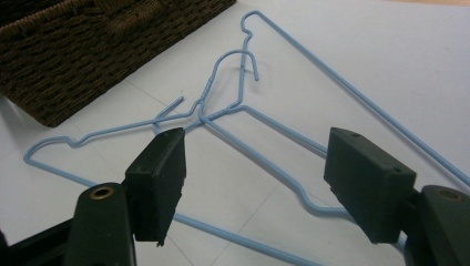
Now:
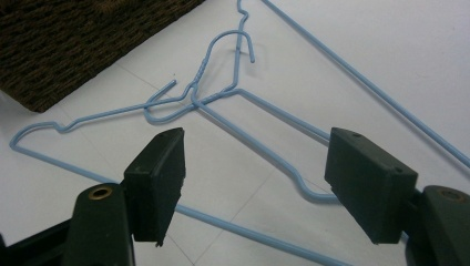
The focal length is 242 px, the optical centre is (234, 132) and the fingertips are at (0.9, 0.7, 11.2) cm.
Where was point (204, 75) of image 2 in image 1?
[210, 92]
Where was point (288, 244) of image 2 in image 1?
[293, 256]
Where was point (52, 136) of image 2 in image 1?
[64, 150]
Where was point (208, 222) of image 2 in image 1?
[216, 234]
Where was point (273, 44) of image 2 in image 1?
[276, 63]
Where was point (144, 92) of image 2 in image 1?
[153, 108]
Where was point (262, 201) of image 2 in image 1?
[267, 214]
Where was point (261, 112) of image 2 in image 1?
[265, 128]
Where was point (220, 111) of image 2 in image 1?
[225, 127]
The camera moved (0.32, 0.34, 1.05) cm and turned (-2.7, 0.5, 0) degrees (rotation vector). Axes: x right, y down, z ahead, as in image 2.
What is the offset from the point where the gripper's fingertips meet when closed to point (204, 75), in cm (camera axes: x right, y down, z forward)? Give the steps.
Match in image 1: (210, 92)
Lens distortion: small
With the camera's turn undone = (210, 92) rotated by (2.7, -0.5, 0) degrees = (208, 80)
Shift in y = 80 − 75 = 5 px, too small to triangulate
Depth by eye ≈ 27.5 cm
Right of the camera = (x − centre x) × depth / focal length = (204 − 234) × 27.5 / 242 = -3.4 cm
Down from the camera = (y − centre y) × depth / focal length = (75 − 132) × 27.5 / 242 = -6.5 cm
From the fingertips = (right, down, depth) − fingertips = (-3.4, -6.5, 27.5) − (0.9, 0.7, 11.2) = (-4.3, -7.2, 16.3) cm
Is that point where the fingertips would close? no
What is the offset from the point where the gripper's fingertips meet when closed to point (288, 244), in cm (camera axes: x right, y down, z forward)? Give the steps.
Match in image 1: (293, 256)
Lens distortion: small
With the camera's turn undone = (293, 256) rotated by (2.7, -0.5, 0) degrees = (289, 242)
Shift in y = 242 − 244 = -2 px, too small to triangulate
Depth by eye ≈ 15.0 cm
Right of the camera = (x − centre x) × depth / focal length = (288 − 234) × 15.0 / 242 = 3.3 cm
Down from the camera = (y − centre y) × depth / focal length = (244 − 132) × 15.0 / 242 = 6.9 cm
From the fingertips = (right, down, depth) − fingertips = (3.3, 6.9, 15.0) − (0.9, 0.7, 11.2) = (2.4, 6.2, 3.8) cm
Is that point where the fingertips would close? no
